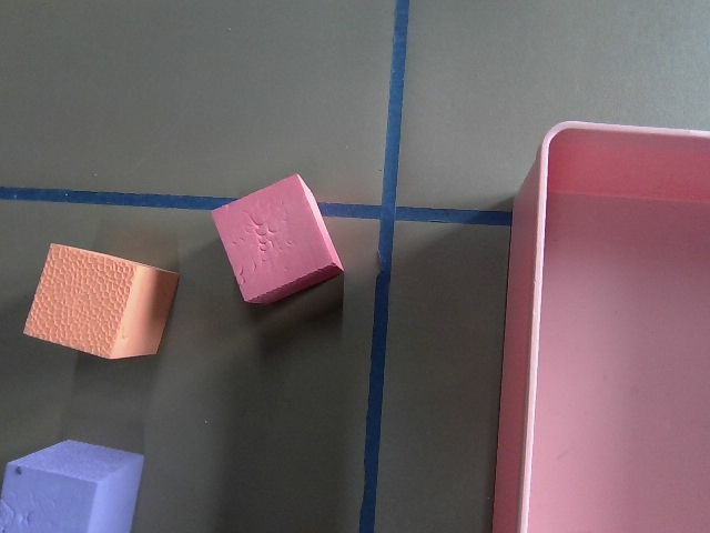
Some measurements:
Tell me how far into the scene the point at <462, 30> sits, measured from the camera. Measure in mm.
Around 378 mm
What distance separates the point at <582, 281> from the point at <482, 267>? Measure in mm.
Around 68 mm
need distance the point at <80, 369> to the point at <43, 89>
Measure in mm.
Around 220 mm
please estimate depth for the point at <342, 290>
Measure in mm.
Around 366 mm
How far into the scene is the point at <80, 369>, counting from the camera? Measure in mm.
Around 376 mm
